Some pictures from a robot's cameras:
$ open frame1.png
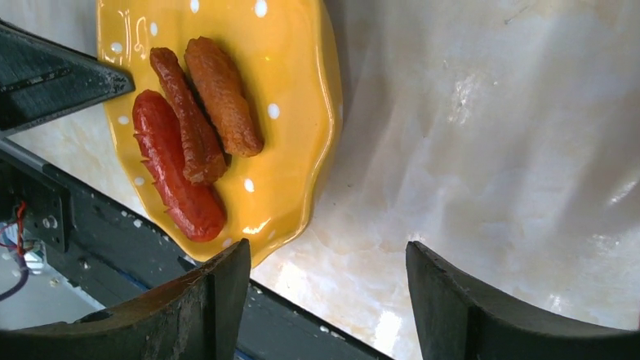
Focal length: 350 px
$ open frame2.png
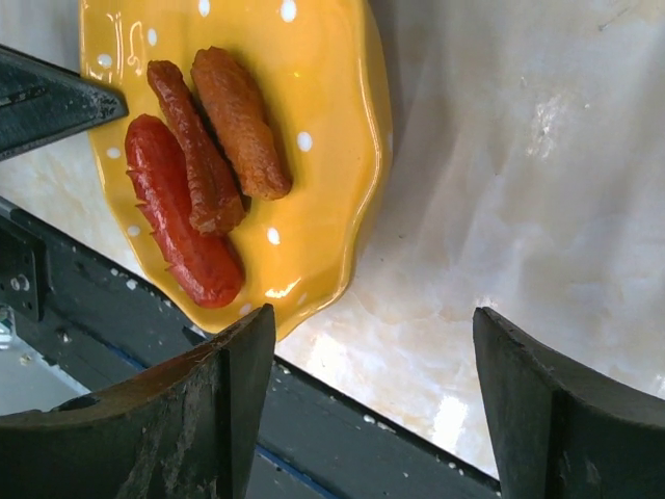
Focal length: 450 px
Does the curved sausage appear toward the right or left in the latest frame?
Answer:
left
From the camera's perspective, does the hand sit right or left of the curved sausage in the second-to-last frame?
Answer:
right
